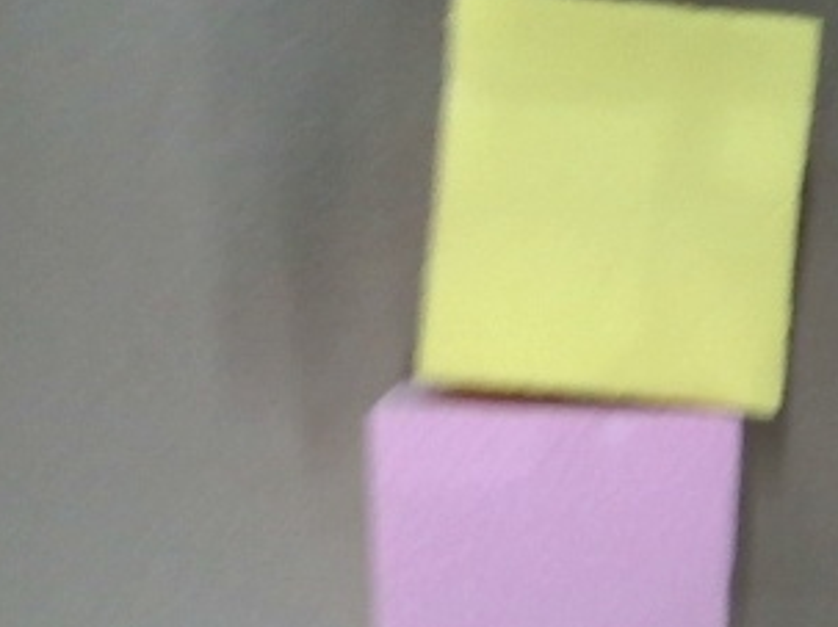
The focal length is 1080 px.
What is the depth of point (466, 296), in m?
0.172
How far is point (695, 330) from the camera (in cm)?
17.3
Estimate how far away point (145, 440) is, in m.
0.231
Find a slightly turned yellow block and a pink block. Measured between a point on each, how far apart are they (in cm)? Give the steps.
Slightly turned yellow block: pixel (623, 133), depth ≈ 17.0 cm
Pink block: pixel (551, 539), depth ≈ 17.4 cm
Gap across the image ≈ 6.6 cm
Depth gap = 17.4 − 17.0 = 0.4 cm
Distance = √(gap across the image² + depth gap²) = √(6.6² + 0.4²) = 6.6 cm
